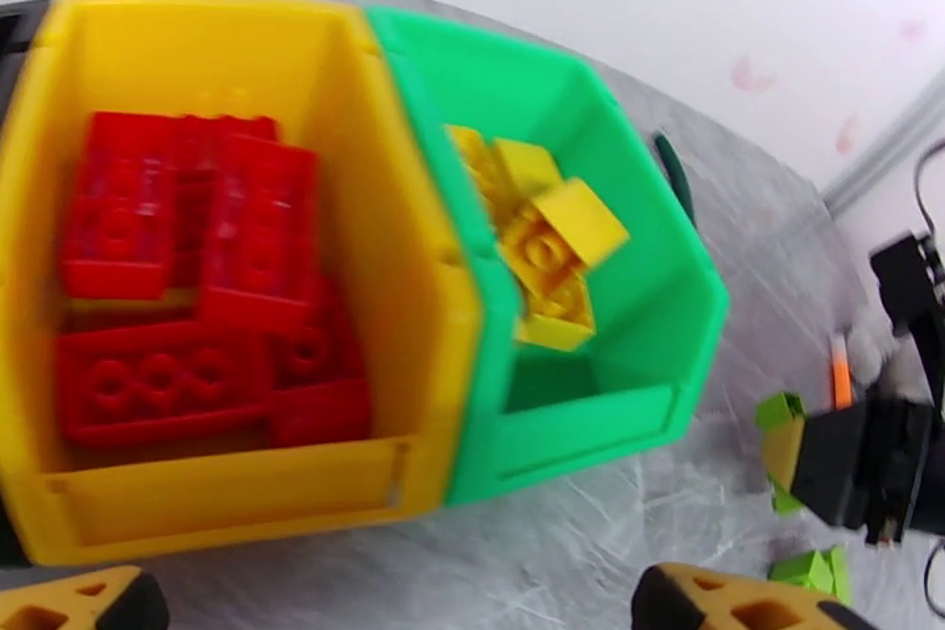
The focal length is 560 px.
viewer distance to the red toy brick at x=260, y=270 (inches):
6.0
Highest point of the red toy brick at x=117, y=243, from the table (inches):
2.0
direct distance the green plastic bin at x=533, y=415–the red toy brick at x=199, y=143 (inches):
6.2
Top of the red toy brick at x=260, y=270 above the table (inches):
1.9
